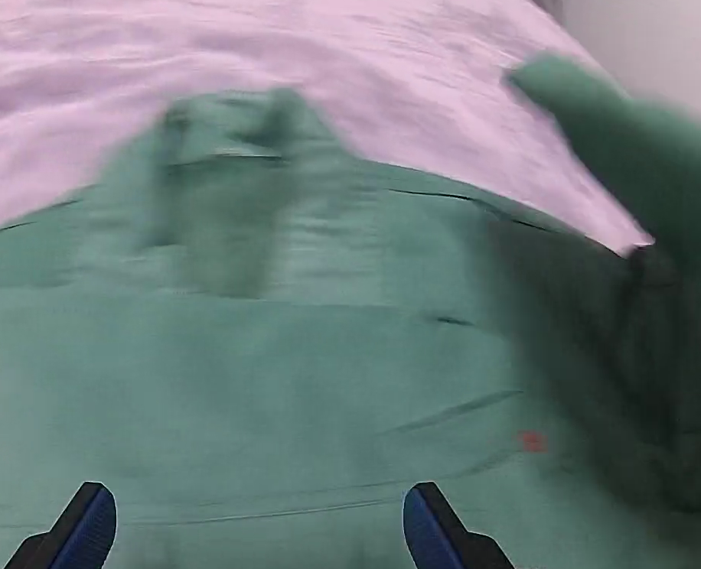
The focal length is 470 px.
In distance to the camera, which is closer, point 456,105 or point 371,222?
point 371,222

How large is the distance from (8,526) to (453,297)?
210mm

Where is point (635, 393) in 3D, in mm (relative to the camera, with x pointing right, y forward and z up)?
(163, 223, -52)

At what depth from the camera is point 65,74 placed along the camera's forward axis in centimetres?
24.1

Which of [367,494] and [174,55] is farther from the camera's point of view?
[174,55]

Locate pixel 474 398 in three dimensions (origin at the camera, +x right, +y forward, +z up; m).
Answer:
(0.055, 0.194, -0.047)

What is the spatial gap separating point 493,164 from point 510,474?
0.633ft

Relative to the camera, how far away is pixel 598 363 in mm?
228

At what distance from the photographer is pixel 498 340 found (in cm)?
21.4

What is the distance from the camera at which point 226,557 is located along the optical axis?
0.132 m

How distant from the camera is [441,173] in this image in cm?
26.7

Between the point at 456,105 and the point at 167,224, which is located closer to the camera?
the point at 167,224

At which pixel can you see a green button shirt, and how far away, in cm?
(255,393), 16.8 cm

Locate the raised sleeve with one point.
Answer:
(676, 225)

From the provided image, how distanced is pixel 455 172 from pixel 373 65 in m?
0.103

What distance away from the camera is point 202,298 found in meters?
0.183

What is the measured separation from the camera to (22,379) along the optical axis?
0.463 ft

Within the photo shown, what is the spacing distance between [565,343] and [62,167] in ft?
0.900

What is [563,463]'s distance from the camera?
0.192 metres

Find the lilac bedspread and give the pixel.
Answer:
[178, 34]
